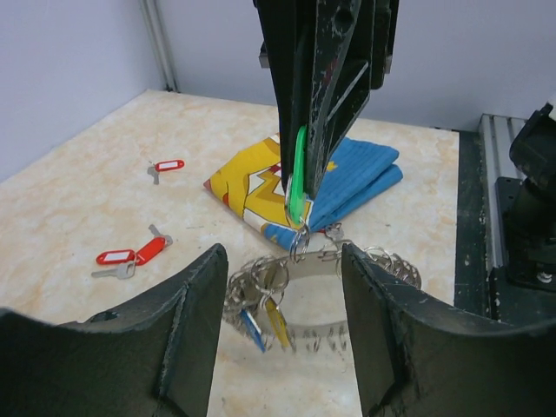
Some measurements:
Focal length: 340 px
**Question:** Suppose the green tag at pixel <296, 204> and the bare silver key at pixel <124, 271> were aligned directly in front of the lens, one behind the other. Which would hide the other, the green tag at pixel <296, 204> or the bare silver key at pixel <124, 271>?
Options: the green tag | the bare silver key
**Answer:** the green tag

**Question:** If you nudge a selection box from the bare silver key at pixel <124, 271> to the green tag at pixel <296, 204> on this image using arrow keys, do you press left or right?
Options: right | left
**Answer:** right

**Question:** If a robot sorting these two by position mixed up its rule and ordered them right-to-left instead of left-to-right, which comes first, the green tag at pixel <296, 204> or the bare silver key at pixel <124, 271>?
Options: the green tag | the bare silver key
**Answer:** the green tag

**Question:** If this picture were rotated 90 degrees counterclockwise, which of the green tag at pixel <296, 204> or the bare silver key at pixel <124, 271> would be further left?
Options: the bare silver key | the green tag
**Answer:** the green tag

